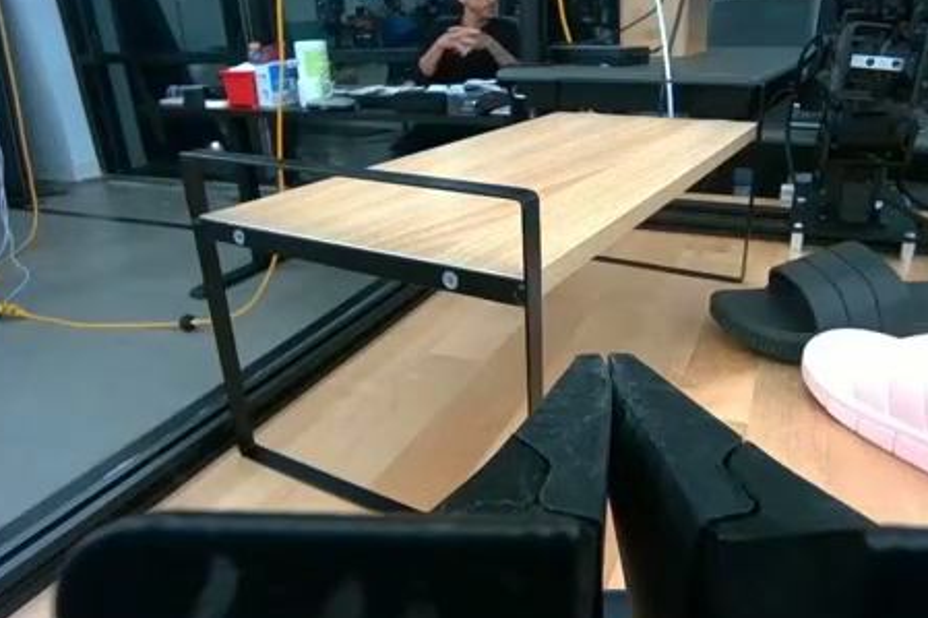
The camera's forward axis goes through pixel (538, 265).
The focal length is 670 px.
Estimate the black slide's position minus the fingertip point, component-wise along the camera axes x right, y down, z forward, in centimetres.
[22.2, 0.5, 35.4]
